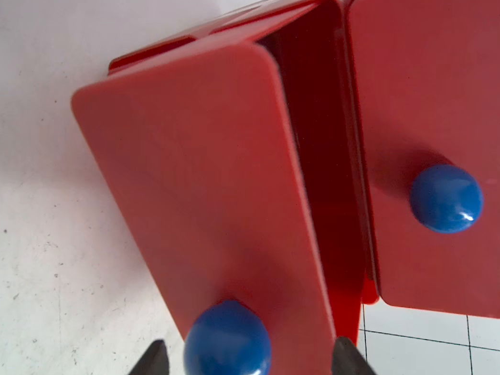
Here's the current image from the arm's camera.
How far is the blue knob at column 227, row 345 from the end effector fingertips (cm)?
0.7 centimeters.

